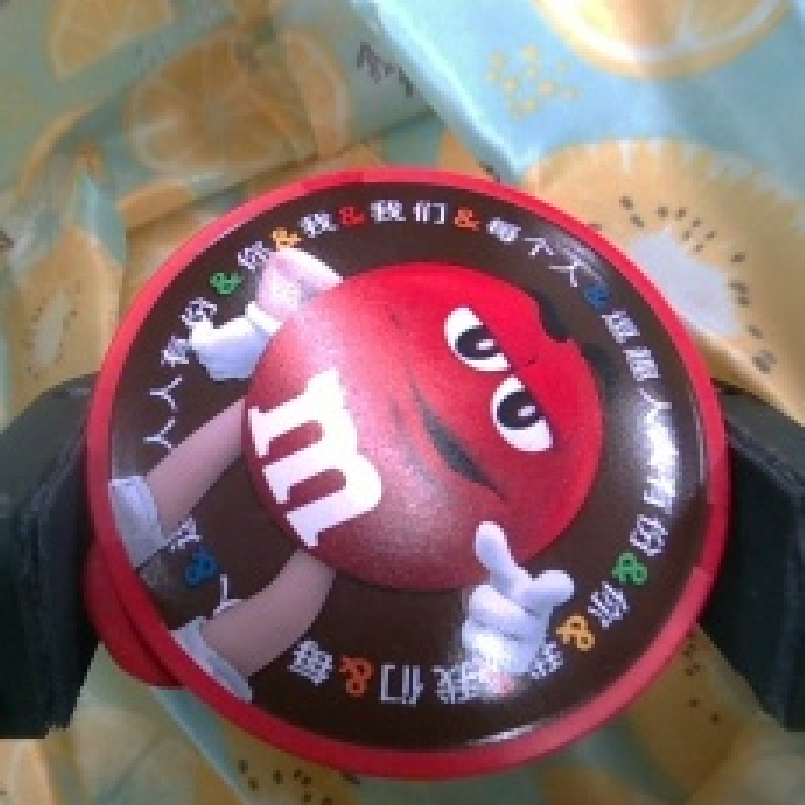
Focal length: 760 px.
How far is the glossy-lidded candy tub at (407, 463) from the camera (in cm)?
7.7
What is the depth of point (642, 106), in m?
0.093
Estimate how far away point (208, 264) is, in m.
0.084
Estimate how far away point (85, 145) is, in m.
0.195
